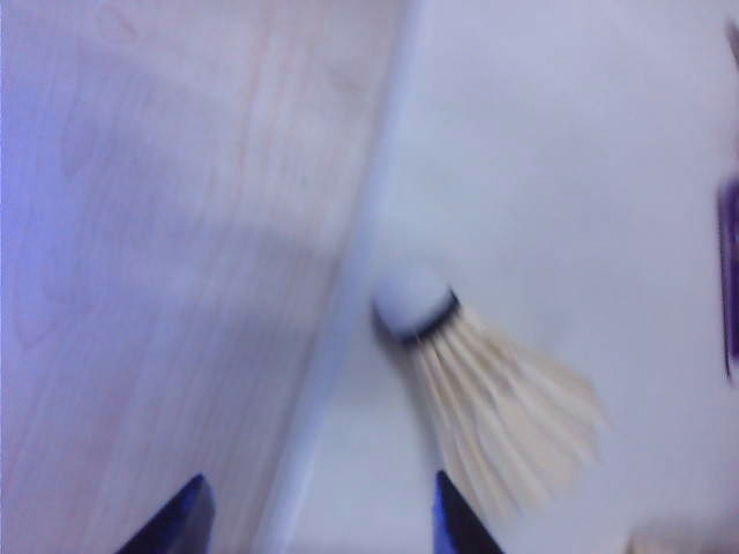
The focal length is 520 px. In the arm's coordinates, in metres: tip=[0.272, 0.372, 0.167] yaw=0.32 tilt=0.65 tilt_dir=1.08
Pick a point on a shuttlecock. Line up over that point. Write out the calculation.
Shuttlecock: at (485, 394)
Spot straight below the gripper: (192, 324)
Gap right in the picture ≈ 0.078 m
Gap up in the picture ≈ -0.011 m
Picture right, in the arm's axes = (cos(yaw), sin(yaw)) = (cos(0.32), sin(0.32)) = (0.949, 0.315)
Picture up, in the arm's axes = (-sin(yaw), cos(yaw)) = (-0.315, 0.949)
Move = gap right * picture right + gap up * picture up = 0.078 * (0.949, 0.315) + (-0.011) * (-0.315, 0.949) = (0.077, 0.014) m
Target = tip + move = (0.272, 0.372) + (0.077, 0.014) = (0.349, 0.386) m
Distance to move = sqrt(0.077^2 + 0.014^2) = 0.078 m
Lined up before moving (within 0.02 m)? 0.078 >= 0.02, so no
